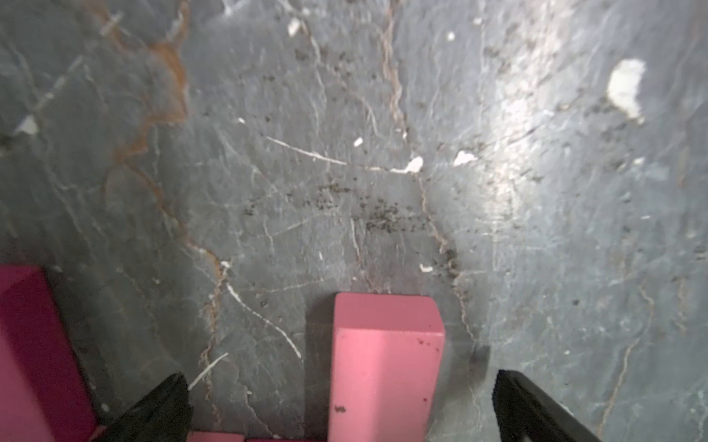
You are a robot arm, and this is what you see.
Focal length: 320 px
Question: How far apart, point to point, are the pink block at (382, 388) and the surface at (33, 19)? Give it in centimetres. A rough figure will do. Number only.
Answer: 12

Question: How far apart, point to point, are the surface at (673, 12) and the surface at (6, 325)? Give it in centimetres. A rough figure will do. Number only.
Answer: 17

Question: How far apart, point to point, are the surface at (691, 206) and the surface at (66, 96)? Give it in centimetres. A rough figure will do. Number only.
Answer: 16

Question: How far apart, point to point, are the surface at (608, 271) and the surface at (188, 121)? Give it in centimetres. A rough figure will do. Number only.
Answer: 12

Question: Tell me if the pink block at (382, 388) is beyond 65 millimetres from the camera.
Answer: yep

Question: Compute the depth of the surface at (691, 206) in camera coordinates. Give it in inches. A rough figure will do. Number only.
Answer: 3

